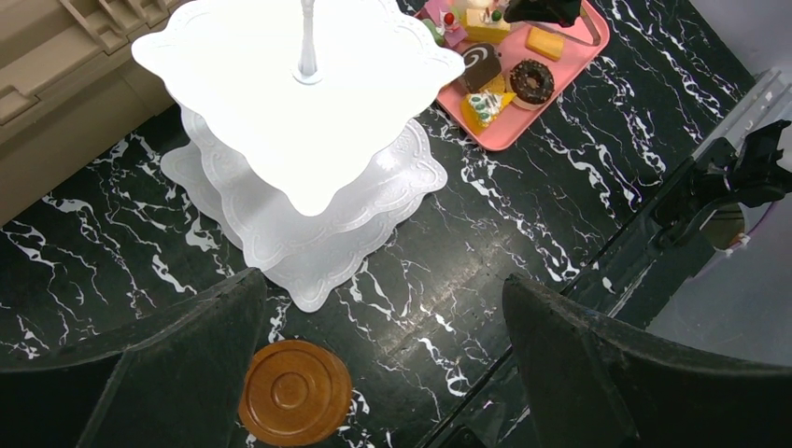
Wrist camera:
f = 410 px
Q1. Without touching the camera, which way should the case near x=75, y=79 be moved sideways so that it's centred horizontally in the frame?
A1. right

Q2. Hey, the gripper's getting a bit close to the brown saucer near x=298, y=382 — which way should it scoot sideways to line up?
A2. left

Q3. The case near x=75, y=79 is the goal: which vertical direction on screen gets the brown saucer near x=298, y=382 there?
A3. up

